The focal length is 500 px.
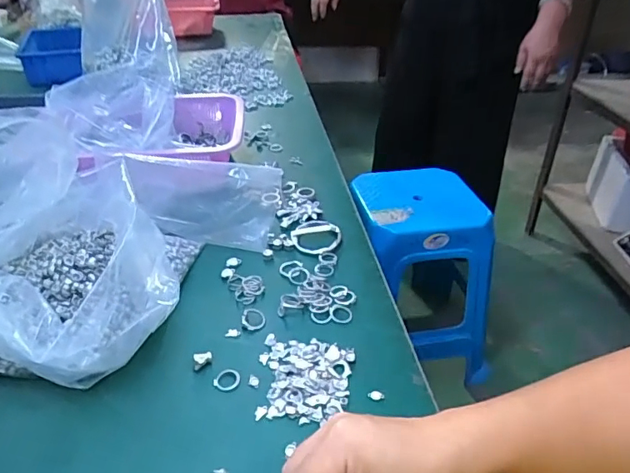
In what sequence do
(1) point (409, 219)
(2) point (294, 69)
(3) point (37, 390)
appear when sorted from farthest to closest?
(2) point (294, 69), (1) point (409, 219), (3) point (37, 390)

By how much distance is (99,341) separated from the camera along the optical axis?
1.367 ft

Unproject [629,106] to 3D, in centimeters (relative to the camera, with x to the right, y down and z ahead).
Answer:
(74.8, -31.0, 118.0)

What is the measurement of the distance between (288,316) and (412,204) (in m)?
0.68

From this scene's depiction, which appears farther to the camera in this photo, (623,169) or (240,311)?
(623,169)

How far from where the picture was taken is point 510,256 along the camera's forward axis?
1.65 m

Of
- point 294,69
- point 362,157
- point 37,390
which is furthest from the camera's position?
point 362,157

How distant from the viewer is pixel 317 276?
0.54 meters

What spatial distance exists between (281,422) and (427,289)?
1.12m

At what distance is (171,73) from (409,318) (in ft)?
3.15

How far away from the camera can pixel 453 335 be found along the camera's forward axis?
1189mm

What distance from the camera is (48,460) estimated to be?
0.38 m

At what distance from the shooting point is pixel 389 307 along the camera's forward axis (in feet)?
1.65

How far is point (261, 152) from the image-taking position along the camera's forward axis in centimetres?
82.6

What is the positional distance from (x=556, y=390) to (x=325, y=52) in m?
2.45

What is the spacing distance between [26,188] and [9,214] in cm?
3.5

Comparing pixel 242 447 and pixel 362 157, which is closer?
pixel 242 447

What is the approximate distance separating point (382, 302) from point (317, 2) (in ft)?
3.40

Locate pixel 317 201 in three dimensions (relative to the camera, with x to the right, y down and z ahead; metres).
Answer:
(0.003, -0.046, 0.660)

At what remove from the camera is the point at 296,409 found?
400 millimetres

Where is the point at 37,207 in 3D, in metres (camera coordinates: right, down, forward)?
(-0.247, -0.026, 0.443)

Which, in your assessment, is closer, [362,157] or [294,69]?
[294,69]

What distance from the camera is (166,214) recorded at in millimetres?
605
